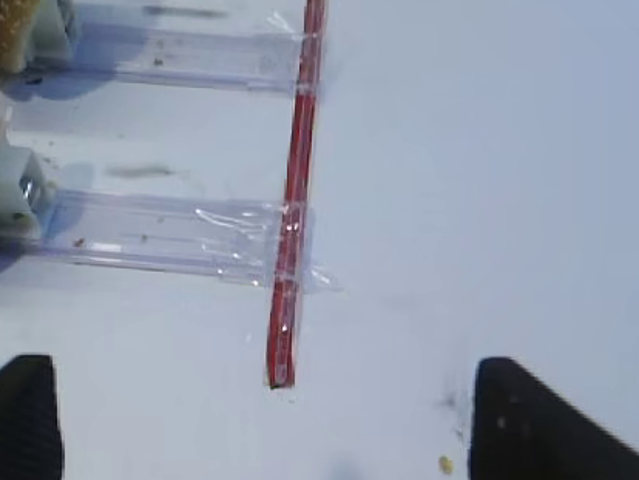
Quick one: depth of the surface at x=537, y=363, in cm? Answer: 31.2 cm
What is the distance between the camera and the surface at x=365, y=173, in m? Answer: 0.359 m
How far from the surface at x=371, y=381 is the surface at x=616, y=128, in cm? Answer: 18.4 cm
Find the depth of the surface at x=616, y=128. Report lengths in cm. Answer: 38.1 cm
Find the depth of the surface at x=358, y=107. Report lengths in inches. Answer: 15.0 in
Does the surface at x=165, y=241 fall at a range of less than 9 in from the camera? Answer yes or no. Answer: no
